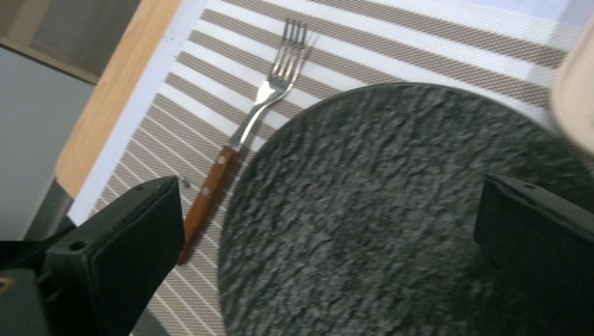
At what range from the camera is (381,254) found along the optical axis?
0.174 m

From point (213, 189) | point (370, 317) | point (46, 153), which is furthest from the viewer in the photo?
point (46, 153)

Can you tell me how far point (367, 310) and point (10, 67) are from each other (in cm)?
133.8

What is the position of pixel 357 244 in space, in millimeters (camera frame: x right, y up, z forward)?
(36, -45, 180)

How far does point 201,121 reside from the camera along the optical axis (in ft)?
0.849

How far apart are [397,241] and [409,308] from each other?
3.6 cm

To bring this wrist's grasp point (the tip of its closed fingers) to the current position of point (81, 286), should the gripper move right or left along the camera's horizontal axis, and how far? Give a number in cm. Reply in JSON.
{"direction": "left", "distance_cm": 5.0}

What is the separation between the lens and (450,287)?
158mm

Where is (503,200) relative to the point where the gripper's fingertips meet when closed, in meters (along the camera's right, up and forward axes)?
(0.045, -0.001, -0.033)

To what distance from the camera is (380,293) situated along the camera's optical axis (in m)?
0.171

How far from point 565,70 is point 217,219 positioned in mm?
231

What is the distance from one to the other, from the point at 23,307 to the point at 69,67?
1.414 metres

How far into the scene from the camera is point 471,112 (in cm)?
15.9

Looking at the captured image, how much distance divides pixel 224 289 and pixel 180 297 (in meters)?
0.062

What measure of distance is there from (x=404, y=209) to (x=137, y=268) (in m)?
0.143

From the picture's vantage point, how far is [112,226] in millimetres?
65

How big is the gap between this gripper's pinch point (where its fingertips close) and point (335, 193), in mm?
77

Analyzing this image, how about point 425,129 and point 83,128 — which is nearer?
point 425,129

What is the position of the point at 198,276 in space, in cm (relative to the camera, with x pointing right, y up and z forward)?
(-7.5, -8.2, 23.0)

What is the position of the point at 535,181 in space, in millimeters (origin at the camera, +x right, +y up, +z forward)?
(114, -6, 144)

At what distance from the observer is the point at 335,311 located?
0.176m

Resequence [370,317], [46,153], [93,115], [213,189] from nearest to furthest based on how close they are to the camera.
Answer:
[370,317] → [213,189] → [93,115] → [46,153]

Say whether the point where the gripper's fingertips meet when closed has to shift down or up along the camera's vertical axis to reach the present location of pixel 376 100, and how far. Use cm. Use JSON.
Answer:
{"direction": "up", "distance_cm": 4.8}

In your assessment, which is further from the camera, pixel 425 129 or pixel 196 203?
pixel 196 203

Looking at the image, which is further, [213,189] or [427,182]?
[213,189]

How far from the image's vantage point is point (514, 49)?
0.576 feet

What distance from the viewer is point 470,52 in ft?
0.605
